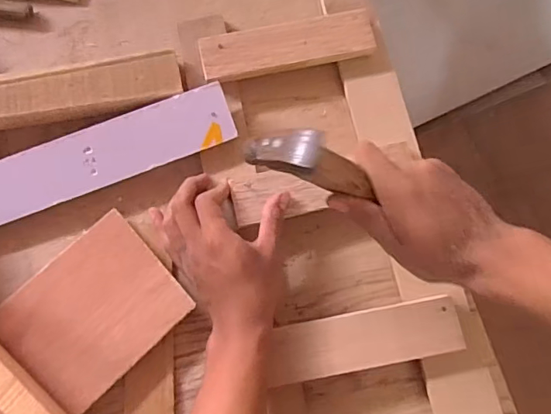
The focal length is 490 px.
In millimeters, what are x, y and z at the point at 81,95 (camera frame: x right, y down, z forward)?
(-201, -115, 480)

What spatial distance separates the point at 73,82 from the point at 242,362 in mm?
317

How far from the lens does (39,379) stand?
46.9 cm

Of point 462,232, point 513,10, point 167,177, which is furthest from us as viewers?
point 513,10

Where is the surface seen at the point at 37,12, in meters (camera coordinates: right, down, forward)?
(-0.278, -0.226, 0.526)

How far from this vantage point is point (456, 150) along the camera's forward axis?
1.06m

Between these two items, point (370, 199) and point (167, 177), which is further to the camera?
point (167, 177)

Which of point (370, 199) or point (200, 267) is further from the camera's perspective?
point (200, 267)

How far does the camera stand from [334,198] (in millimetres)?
390

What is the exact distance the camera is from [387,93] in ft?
1.77

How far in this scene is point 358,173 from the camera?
0.38 metres

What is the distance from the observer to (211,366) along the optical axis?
1.432ft

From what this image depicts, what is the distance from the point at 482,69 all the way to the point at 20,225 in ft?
3.10

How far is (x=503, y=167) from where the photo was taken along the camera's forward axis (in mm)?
1023

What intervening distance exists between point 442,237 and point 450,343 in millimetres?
160

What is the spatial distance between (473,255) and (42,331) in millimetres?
393

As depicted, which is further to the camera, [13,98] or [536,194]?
[536,194]

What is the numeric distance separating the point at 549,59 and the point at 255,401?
35.19 inches

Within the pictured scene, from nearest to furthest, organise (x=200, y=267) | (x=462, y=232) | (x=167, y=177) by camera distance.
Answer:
(x=462, y=232) → (x=200, y=267) → (x=167, y=177)

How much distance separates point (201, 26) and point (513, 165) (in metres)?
0.74

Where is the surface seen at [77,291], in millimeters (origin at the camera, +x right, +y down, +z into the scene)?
(-199, 83, 487)

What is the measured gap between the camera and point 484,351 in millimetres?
515

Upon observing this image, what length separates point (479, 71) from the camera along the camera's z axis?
1052 mm
